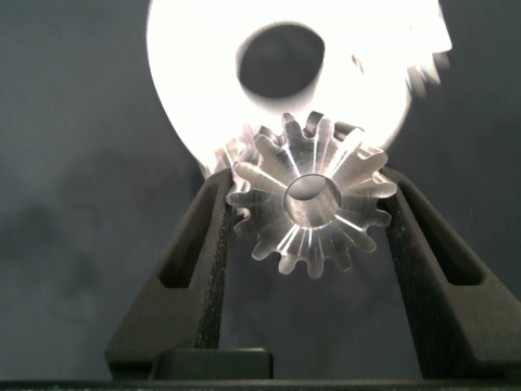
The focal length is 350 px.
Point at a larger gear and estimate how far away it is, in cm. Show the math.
Pixel: (312, 196)
Opposite edges: (233, 169), (385, 224)
Size in pixels = √((385 - 233)² + (224 - 169)²) = 162 px
Actual size ≈ 4.8 cm
Distance = focal length · actual size / size in pixels = 350 · 4.8 / 162 = 10.4 cm
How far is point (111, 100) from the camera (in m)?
0.202
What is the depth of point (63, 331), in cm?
24.9
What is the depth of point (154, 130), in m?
0.206
